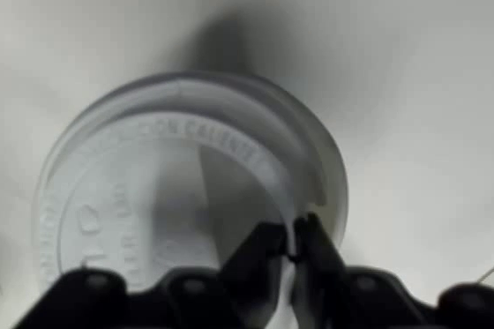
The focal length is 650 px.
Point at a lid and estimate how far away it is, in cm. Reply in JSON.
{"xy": [135, 192], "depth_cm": 18.6}
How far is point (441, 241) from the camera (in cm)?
29.8
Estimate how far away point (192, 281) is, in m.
0.129
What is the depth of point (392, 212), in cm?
29.7
